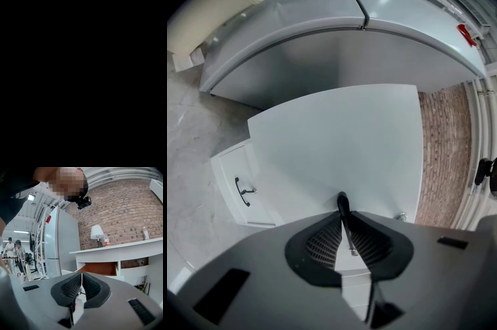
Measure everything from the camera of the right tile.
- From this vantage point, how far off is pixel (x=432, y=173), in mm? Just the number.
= 753
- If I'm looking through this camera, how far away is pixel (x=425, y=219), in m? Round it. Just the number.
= 0.90
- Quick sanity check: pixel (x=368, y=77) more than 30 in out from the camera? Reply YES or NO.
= NO
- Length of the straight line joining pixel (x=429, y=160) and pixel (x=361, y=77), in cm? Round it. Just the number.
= 98
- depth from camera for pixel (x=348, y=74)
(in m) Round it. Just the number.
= 0.40
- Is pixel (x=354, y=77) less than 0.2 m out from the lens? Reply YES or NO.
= NO
